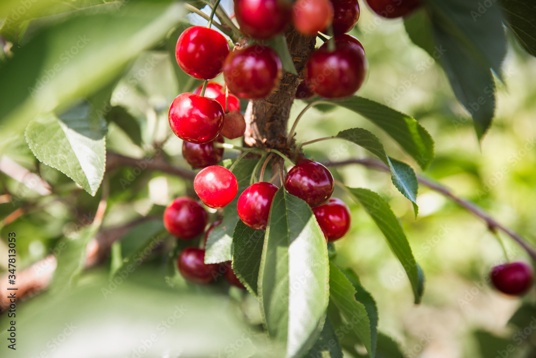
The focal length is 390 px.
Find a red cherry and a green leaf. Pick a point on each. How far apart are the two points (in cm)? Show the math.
Red cherry: pixel (336, 71), depth ≈ 11.6 cm
Green leaf: pixel (392, 235), depth ≈ 17.7 cm
Offset across the image ≈ 6.7 cm
Depth offset = 17.7 − 11.6 = 6.1 cm
Total distance = √(offset across the image² + depth offset²) = √(6.7² + 6.1²) = 9.1 cm
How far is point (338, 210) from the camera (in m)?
0.174
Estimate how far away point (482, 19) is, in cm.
10.2
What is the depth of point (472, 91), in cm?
12.2
